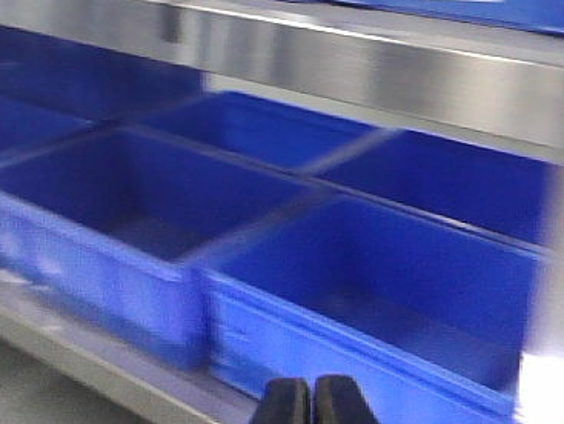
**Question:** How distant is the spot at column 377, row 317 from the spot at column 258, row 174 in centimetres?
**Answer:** 31 cm

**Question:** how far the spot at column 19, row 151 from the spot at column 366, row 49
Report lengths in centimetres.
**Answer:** 84 cm

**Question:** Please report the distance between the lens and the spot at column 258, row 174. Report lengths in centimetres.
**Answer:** 124 cm

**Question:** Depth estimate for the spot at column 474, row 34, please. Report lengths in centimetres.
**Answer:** 66 cm

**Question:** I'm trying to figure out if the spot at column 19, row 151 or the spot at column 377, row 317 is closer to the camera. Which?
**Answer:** the spot at column 377, row 317

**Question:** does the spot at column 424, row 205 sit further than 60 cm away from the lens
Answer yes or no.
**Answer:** yes

